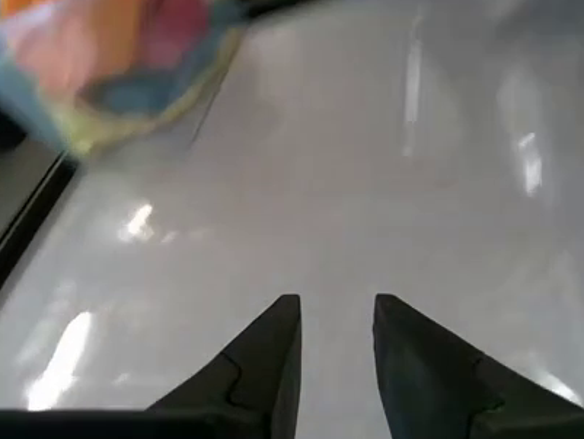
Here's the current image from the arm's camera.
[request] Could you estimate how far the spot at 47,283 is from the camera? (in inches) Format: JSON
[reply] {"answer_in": 14.9}
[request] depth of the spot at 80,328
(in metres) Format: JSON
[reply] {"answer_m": 0.327}
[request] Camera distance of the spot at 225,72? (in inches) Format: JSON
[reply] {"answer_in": 19.6}
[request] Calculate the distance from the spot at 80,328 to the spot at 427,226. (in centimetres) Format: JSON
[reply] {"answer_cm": 24.3}
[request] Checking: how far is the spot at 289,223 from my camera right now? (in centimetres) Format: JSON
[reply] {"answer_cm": 31.3}
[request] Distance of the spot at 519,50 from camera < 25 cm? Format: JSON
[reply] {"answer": false}
